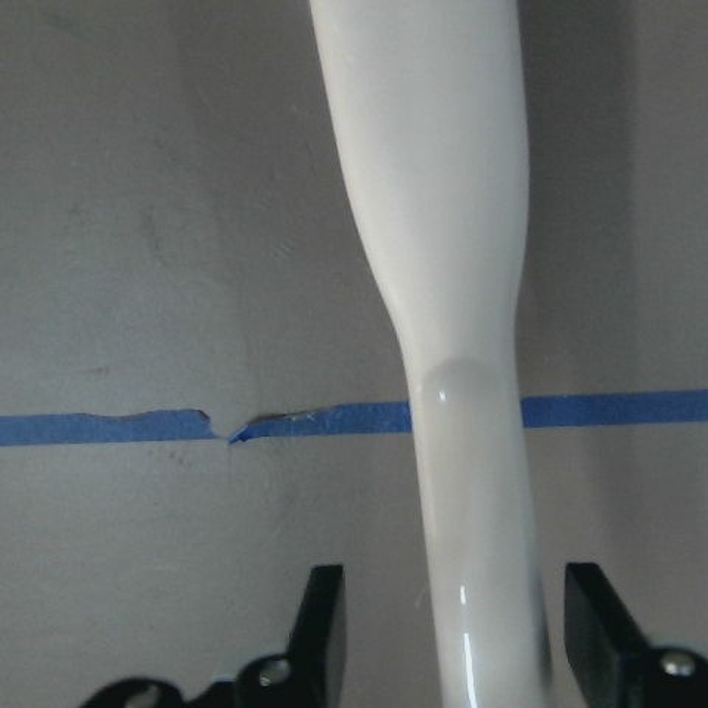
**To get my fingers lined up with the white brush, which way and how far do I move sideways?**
left: 0.8cm

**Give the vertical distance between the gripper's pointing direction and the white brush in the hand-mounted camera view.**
up: 11.5cm

